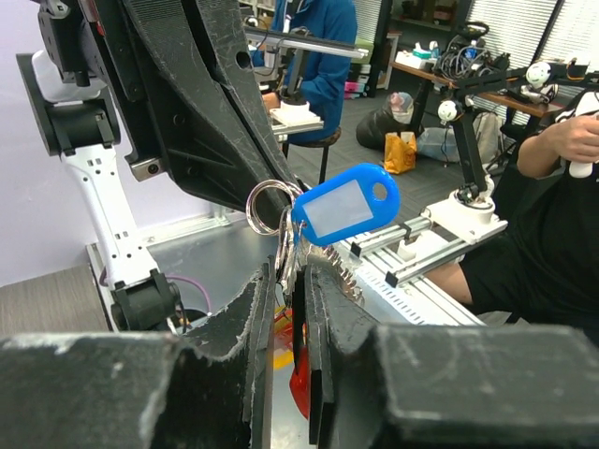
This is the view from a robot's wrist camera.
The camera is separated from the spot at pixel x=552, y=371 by 1.3 in.
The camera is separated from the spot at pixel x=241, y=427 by 2.5 in.
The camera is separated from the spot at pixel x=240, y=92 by 6.7 in.
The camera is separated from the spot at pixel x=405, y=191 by 114.7 in.
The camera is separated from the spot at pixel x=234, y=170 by 6.9 in.
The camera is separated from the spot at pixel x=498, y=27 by 143.8 in.
